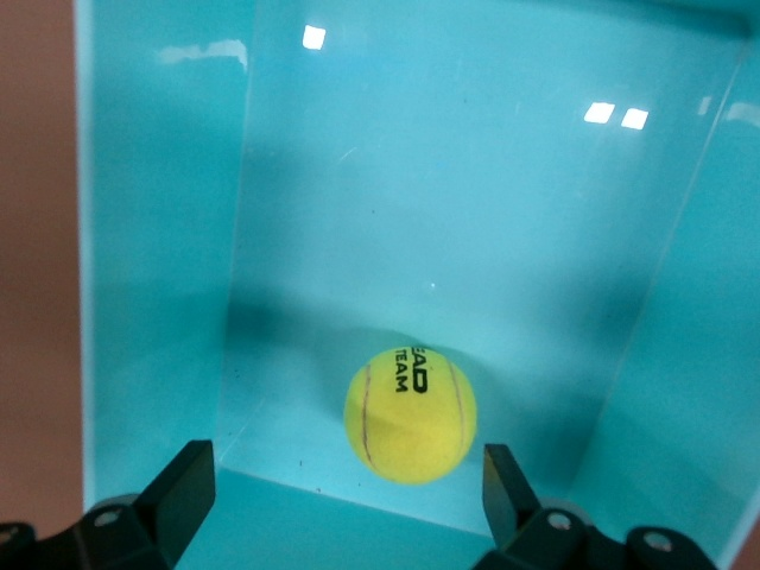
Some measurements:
The blue bin seen at <154, 238> is the target; the vertical direction the tennis ball needs to travel in the image is up.
In the frame, the blue bin seen at <154, 238> relative to the tennis ball is on the left.
